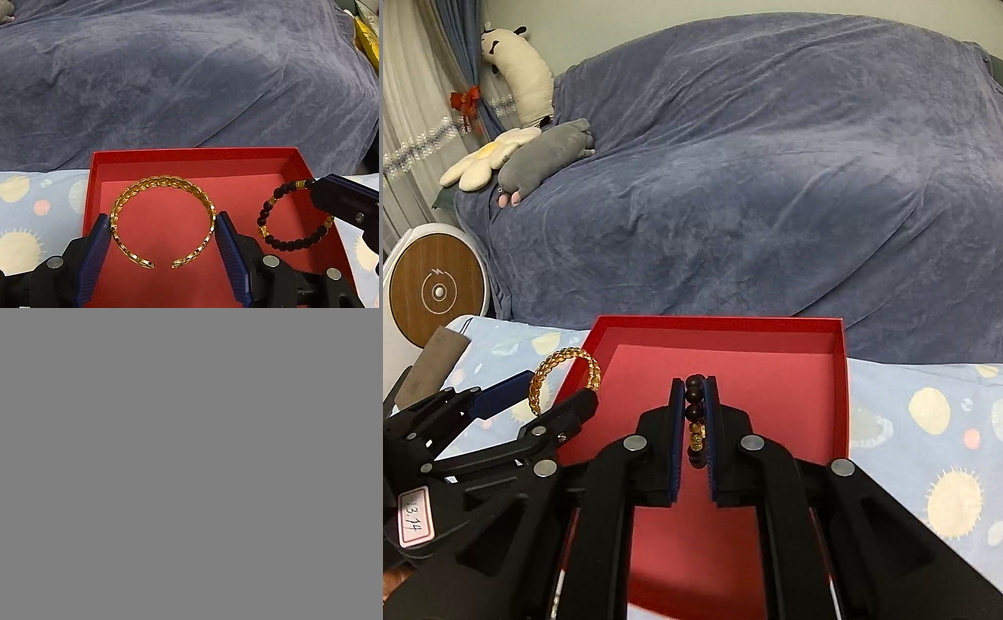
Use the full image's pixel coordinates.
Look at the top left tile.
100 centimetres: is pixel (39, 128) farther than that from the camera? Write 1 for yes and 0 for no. 0
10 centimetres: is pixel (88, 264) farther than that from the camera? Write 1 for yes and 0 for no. 0
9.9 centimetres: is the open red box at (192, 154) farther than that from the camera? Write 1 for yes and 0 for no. 1
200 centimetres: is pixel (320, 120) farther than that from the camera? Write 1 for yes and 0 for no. 0
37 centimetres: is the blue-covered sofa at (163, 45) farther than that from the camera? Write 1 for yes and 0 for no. 1
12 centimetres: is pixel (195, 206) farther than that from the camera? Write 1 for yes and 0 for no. 1
